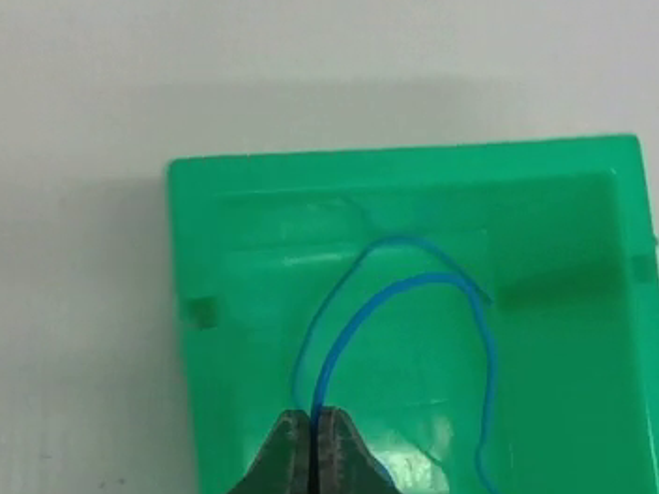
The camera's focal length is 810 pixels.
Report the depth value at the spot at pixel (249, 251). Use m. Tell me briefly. The camera is 0.261 m from the spot at pixel (249, 251).
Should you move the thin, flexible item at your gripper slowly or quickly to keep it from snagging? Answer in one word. Slowly
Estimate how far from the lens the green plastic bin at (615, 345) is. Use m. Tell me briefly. I'd say 0.209 m.
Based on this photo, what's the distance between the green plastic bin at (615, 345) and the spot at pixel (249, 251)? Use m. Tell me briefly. ~0.115 m
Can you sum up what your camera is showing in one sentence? A black gripper is at a blue cord that loops over and into a green bin on a pale surface.
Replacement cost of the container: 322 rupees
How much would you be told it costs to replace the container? Replacing the container costs 322 rupees.
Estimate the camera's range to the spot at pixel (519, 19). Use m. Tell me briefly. 0.301 m from the camera.
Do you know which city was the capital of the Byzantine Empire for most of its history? It was Constantinople, now called Istanbul.
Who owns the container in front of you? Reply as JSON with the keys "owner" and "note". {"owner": null, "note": "I can't tell who owns it from the photo."}
